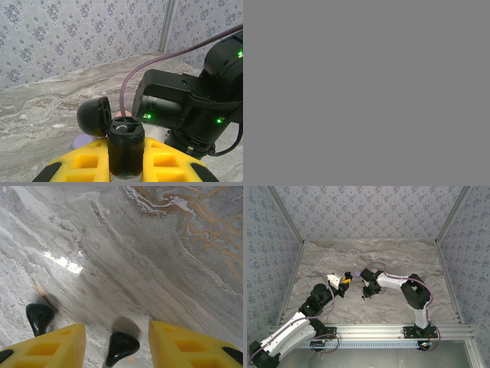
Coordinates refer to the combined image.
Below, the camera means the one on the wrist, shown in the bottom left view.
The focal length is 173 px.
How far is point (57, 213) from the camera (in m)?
0.083
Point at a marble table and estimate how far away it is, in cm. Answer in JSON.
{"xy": [158, 238], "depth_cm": 7.8}
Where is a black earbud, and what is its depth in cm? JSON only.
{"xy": [121, 346], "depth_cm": 9.0}
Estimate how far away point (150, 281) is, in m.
0.085
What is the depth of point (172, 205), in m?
0.073
